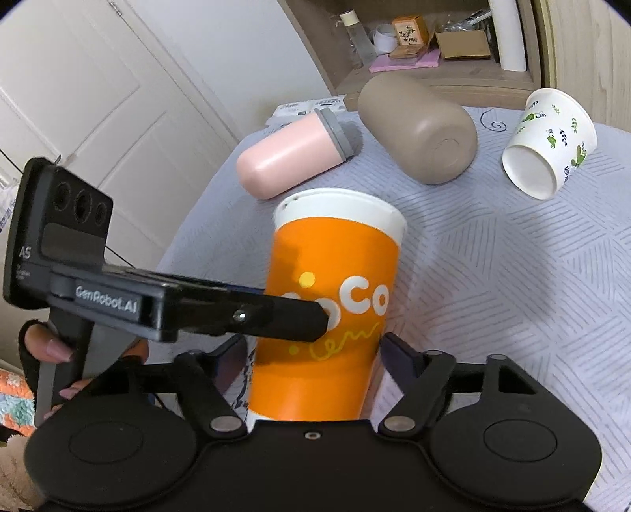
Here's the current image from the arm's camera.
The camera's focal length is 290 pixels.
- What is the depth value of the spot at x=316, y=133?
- Approximately 10.1 in.
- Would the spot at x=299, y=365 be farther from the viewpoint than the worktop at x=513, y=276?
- No.
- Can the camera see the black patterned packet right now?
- No.
